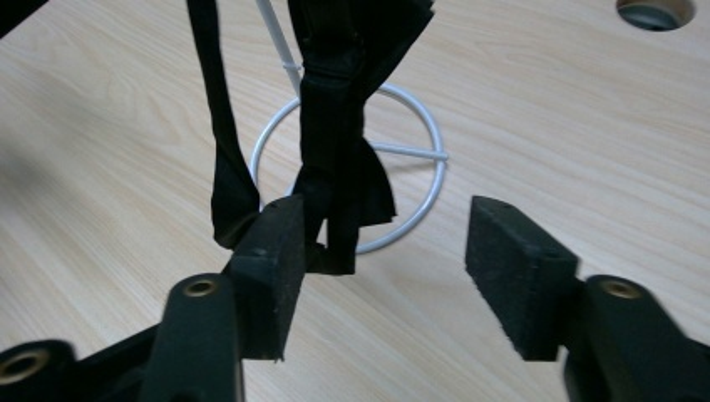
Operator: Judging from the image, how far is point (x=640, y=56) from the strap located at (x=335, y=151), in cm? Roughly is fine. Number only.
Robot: 26
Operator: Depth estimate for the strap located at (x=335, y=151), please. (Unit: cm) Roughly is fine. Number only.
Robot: 11
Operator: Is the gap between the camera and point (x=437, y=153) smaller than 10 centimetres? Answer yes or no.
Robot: No
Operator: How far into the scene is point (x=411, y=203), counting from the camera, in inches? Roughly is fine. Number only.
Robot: 9
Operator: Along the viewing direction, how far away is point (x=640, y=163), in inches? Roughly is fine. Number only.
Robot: 9
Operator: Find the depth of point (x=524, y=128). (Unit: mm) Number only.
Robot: 242
